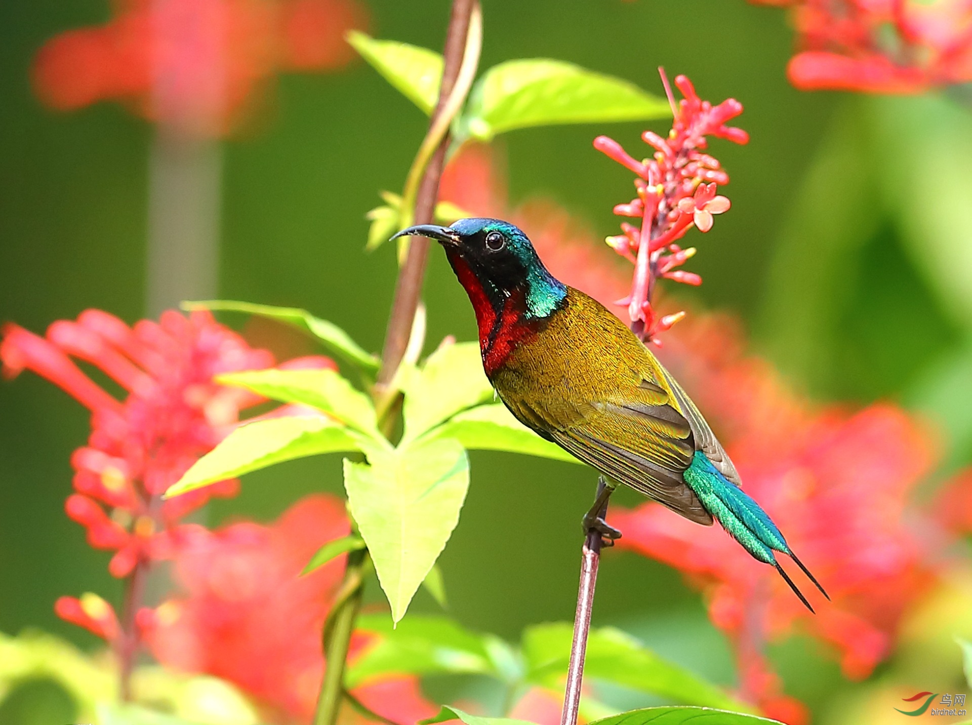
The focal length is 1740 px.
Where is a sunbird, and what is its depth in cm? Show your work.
Location: (595, 390)
Edge pixels: (436, 227), (809, 607)
Size in pixels = √((809 − 436)² + (607 − 227)²) = 532 px
True size ≈ 9.2 cm
Depth = focal length × true size ÷ size in pixels = 1740 × 9.2 ÷ 532 = 30.1 cm
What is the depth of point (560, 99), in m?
0.312
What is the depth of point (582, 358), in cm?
30.1
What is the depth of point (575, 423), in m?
0.295
